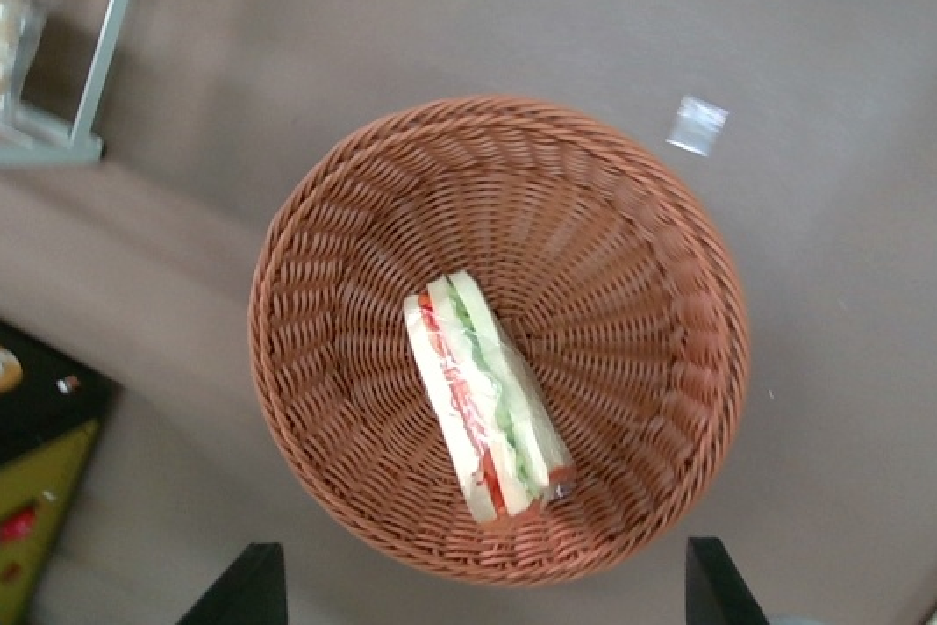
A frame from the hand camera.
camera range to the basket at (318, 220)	40cm.
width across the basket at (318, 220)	29cm.
